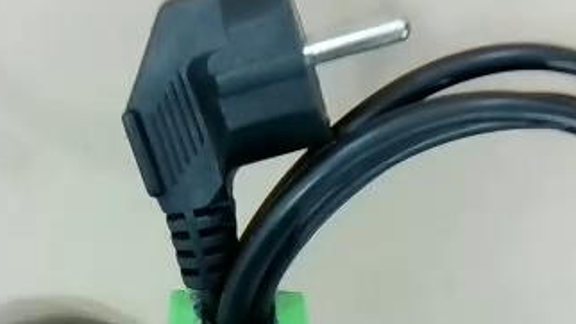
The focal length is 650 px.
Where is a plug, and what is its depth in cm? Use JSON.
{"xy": [226, 97], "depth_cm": 11.7}
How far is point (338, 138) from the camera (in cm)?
12.4
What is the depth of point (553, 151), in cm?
25.9
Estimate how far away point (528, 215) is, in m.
0.273
